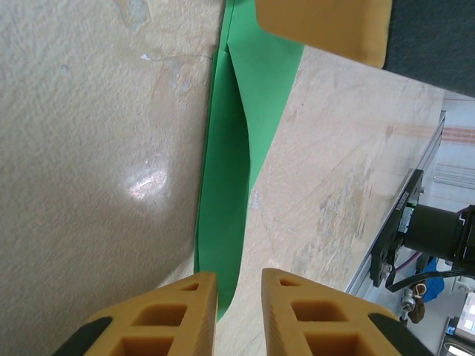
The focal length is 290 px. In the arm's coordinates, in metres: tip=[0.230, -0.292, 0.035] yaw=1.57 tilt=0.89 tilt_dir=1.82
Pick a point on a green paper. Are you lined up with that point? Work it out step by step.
Green paper: pixel (256, 63)
Going straight down, the gripper lands at: (199, 261)
Gap right in the picture ≈ 0.030 m
Gap up in the picture ≈ 0.070 m
Picture right, in the arm's axes = (cos(yaw), sin(yaw)) = (cos(1.57), sin(1.57)) = (0.001, 1.000)
Picture up, in the arm's axes = (-sin(yaw), cos(yaw)) = (-1.000, 0.001)
Move = gap right × picture right + gap up × picture up = 0.030 × (0.001, 1.000) + 0.070 × (-1.000, 0.001) = (-0.070, 0.030) m
Goal = tip + move = (0.230, -0.292) + (-0.070, 0.030) = (0.160, -0.262) m
Distance to move = √((-0.070)² + 0.030²) = 0.076 m
Lined up (within 0.02 m)? 0.076 ≥ 0.02, so no
